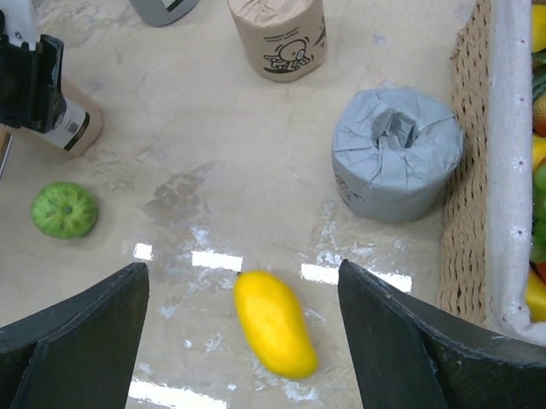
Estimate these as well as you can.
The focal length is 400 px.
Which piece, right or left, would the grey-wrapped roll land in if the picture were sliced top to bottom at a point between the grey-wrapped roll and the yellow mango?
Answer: right
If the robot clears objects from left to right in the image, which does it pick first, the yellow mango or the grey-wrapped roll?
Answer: the yellow mango
